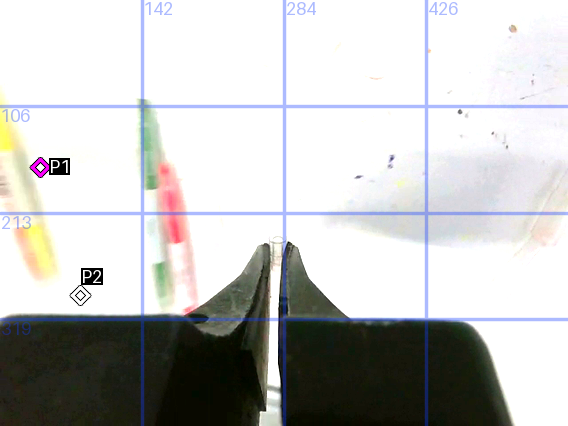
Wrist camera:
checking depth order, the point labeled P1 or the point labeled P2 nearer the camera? The point labeled P1 is in front.
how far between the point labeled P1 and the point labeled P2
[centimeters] That's roughly 10.0 cm.
